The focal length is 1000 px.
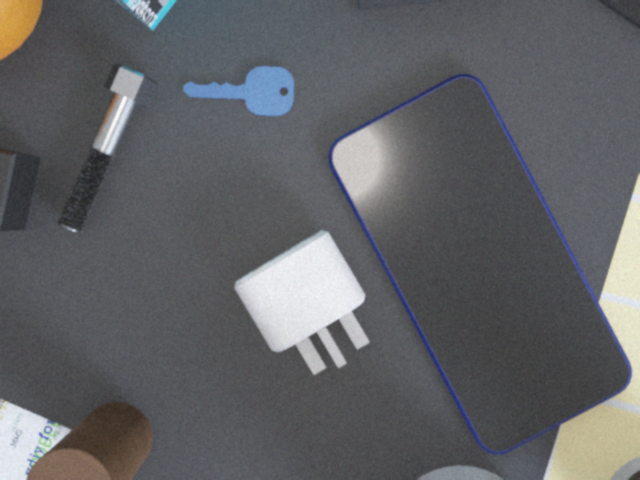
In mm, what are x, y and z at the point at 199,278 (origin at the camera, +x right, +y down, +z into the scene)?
(-54, 17, 444)

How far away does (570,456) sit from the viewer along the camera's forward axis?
446mm

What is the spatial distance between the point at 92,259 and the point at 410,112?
0.508 feet

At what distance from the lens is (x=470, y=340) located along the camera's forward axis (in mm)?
436

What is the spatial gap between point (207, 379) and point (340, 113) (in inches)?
5.21

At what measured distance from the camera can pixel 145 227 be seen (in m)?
0.44

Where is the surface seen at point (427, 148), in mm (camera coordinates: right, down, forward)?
(47, -40, 433)

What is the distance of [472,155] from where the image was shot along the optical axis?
0.43 metres

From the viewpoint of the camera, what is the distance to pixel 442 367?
436 millimetres

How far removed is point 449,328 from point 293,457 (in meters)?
0.09

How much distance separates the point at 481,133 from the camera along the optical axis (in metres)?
0.43

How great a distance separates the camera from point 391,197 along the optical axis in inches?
17.08

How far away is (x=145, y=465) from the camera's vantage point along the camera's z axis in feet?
1.47

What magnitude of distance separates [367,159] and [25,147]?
0.497 ft
